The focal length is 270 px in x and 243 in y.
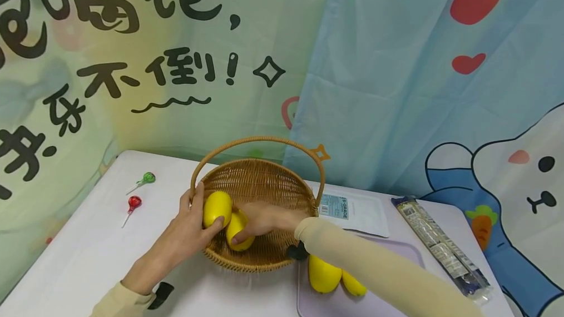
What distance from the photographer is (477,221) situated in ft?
2.585

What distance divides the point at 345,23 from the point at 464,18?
0.208 meters

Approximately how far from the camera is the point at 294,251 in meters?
0.466

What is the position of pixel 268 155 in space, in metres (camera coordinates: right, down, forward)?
(-0.039, -0.011, 0.806)

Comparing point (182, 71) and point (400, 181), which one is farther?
point (400, 181)

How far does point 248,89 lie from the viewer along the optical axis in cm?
63.6

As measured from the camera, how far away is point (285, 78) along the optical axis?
0.610 meters

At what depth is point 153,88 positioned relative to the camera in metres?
0.628

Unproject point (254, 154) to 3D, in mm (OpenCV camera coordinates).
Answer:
(-81, -14, 797)

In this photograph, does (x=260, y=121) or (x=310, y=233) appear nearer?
(x=310, y=233)

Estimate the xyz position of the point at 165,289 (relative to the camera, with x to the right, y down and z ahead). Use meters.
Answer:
(-0.187, 0.235, 0.442)

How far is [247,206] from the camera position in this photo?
1.696ft

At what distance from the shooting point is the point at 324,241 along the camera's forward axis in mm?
408

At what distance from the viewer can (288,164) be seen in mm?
813

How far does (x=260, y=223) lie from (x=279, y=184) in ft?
0.720

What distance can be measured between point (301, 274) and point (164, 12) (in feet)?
2.077

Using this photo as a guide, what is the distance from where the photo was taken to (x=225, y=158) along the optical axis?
77.9 cm

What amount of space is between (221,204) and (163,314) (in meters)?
0.234

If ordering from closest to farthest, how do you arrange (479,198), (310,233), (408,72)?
(310,233) < (408,72) < (479,198)

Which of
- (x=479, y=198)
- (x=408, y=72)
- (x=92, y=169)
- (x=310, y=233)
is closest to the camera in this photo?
(x=310, y=233)

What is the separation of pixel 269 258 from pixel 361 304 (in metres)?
0.205

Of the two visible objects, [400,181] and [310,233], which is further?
[400,181]

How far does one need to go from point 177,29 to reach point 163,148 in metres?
0.356
